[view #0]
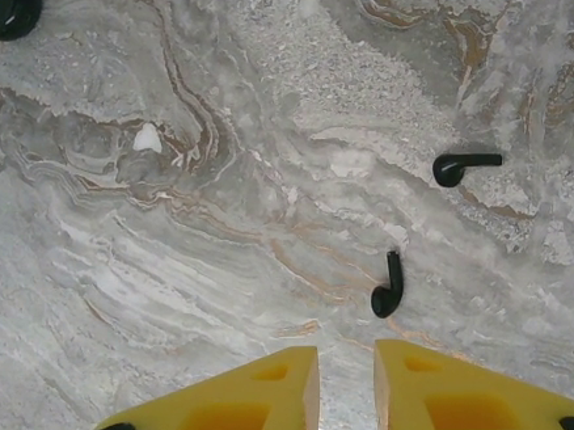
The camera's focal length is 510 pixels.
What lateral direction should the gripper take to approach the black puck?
left

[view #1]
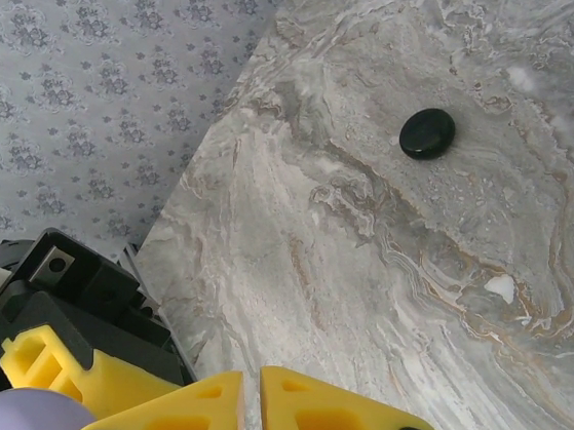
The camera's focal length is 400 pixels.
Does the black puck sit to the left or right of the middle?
right

